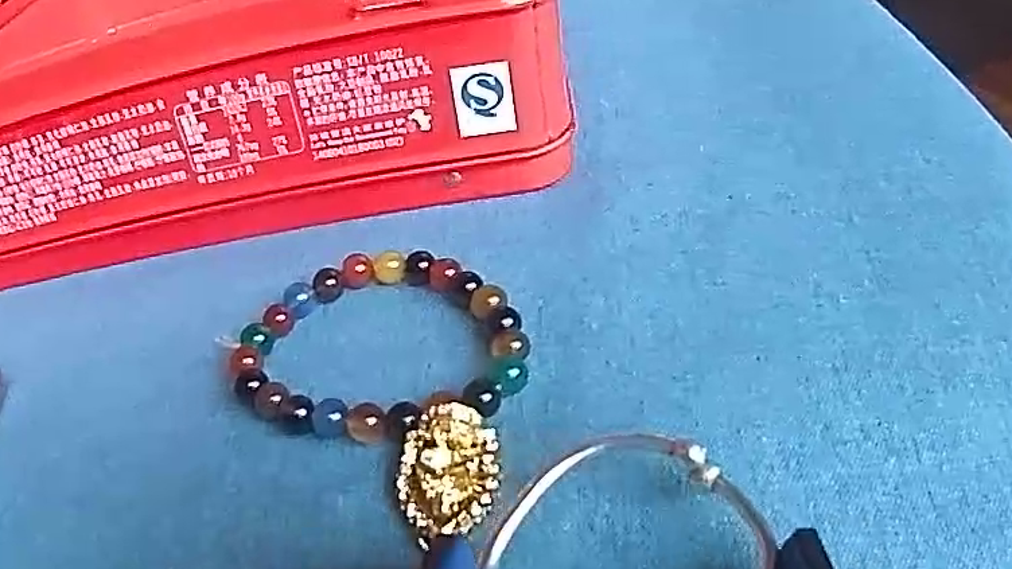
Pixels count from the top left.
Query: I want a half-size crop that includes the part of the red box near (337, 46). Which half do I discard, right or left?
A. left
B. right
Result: B
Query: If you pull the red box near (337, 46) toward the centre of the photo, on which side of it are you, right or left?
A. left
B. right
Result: B
